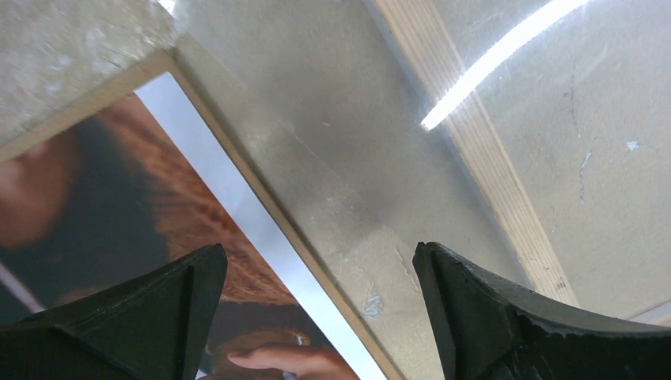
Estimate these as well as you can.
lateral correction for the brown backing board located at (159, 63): Left.
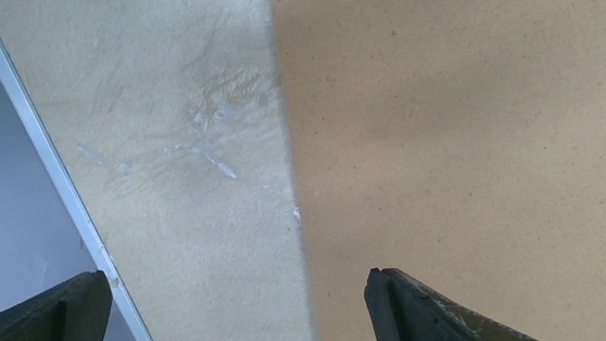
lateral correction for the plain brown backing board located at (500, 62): Right.
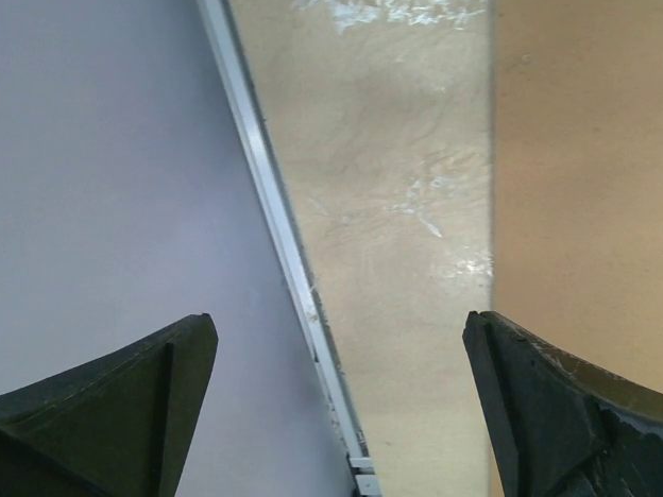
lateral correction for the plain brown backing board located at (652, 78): Right.
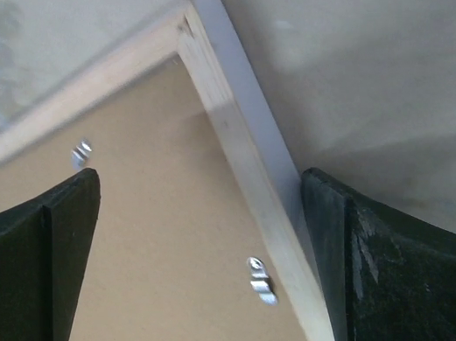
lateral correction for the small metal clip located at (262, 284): Right.
